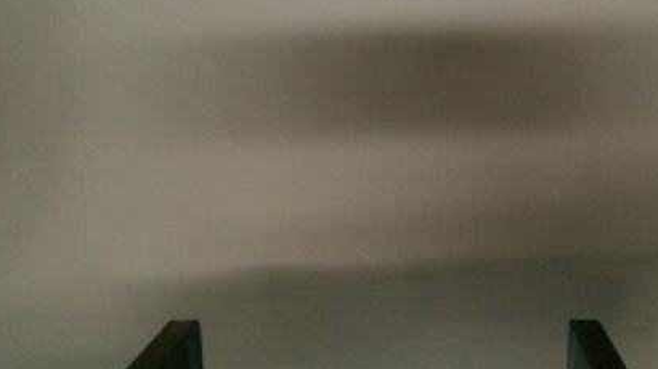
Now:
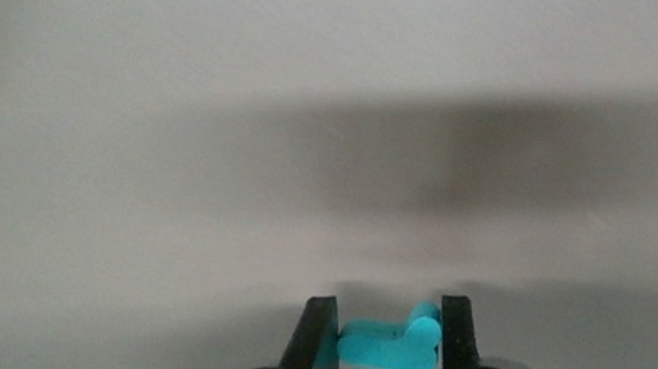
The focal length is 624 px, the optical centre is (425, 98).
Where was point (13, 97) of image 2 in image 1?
[89, 239]
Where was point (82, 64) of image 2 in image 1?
[152, 211]
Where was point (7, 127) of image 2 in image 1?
[85, 265]
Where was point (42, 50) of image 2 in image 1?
[114, 200]
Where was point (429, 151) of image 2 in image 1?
[463, 278]
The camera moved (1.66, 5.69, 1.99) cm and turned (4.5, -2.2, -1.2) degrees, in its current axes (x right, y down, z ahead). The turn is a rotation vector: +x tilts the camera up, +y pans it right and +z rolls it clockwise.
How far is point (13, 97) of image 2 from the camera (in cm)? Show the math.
Same point in image 1: (89, 239)
Lens distortion: small
Without the rotation = (89, 239) rotated by (-4.5, 2.2, 1.2) degrees = (109, 281)
Disparity in y = 281 − 97 = 184 px
Pixels from centre = 281 − 98 = 183 px
Depth = (focal length × move down − pixels from centre × move ahead) ÷ disparity = (624 × 5.69 − 183 × 1.99) ÷ 184 = (3550.56 − 364.17) ÷ 184 = 3186.39 ÷ 184 = 17.3 cm
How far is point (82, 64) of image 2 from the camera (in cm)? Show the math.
Same point in image 1: (152, 211)
Lens distortion: small
Without the rotation = (152, 211) rotated by (-4.5, 2.2, 1.2) degrees = (173, 255)
Disparity in y = 255 − 64 = 191 px
Pixels from centre = 255 − 98 = 157 px
Depth = (focal length × move down − pixels from centre × move ahead) ÷ disparity = (624 × 5.69 − 157 × 1.99) ÷ 191 = (3550.56 − 312.43) ÷ 191 = 3238.13 ÷ 191 = 17.0 cm
